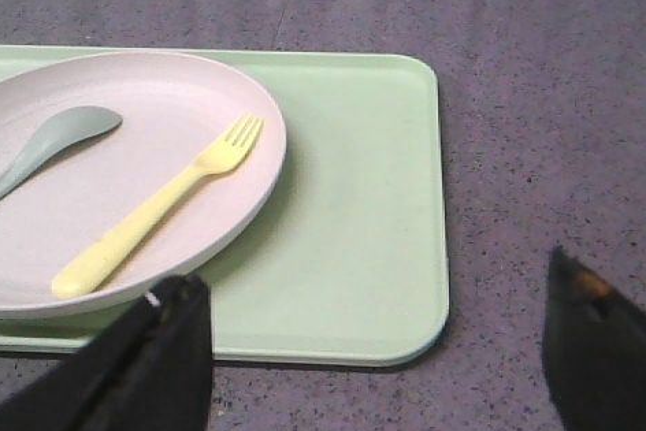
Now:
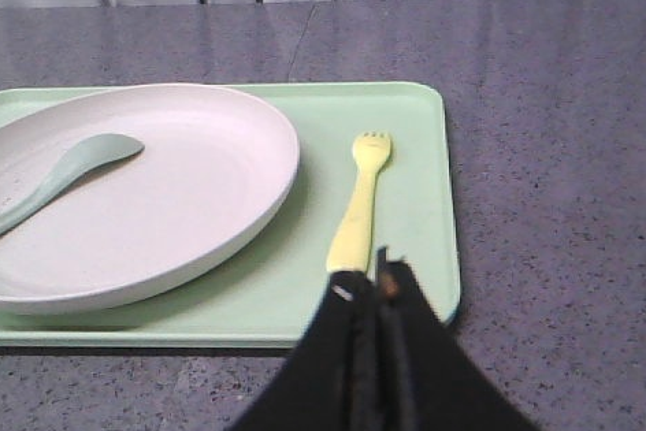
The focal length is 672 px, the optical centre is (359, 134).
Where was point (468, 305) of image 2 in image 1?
[456, 316]
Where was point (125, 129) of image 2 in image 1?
[103, 99]
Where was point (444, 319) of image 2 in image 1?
[432, 335]
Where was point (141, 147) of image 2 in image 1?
[120, 120]
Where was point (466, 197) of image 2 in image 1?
[457, 191]
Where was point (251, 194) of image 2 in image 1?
[235, 180]
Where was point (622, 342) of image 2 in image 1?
hidden
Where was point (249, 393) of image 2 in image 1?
[230, 409]
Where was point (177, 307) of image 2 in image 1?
hidden
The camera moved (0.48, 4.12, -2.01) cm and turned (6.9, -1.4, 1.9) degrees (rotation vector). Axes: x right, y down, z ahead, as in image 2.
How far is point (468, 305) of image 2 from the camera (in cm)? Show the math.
Match in image 1: (456, 316)
Lens distortion: small
With the camera's turn undone = (456, 316) rotated by (-6.9, 1.4, -1.9) degrees = (485, 403)
Parallax in y = 403 - 305 = 98 px
Pixels from centre = 403 - 134 = 269 px
Depth = (focal length × move down - pixels from centre × move ahead) / parallax = (672 × 4.12 - 269 × (-2.01)) / 98 = (2768.64 - (-540.69)) / 98 = 3309.33 / 98 = 33.8 cm
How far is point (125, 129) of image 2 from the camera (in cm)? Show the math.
Match in image 1: (103, 99)
Lens distortion: small
With the camera's turn undone = (103, 99) rotated by (-6.9, 1.4, -1.9) degrees = (122, 188)
Parallax in y = 188 - 129 = 59 px
Pixels from centre = 188 - 134 = 54 px
Depth = (focal length × move down - pixels from centre × move ahead) / parallax = (672 × 4.12 - 54 × (-2.01)) / 59 = (2768.64 - (-108.54)) / 59 = 2877.18 / 59 = 48.8 cm
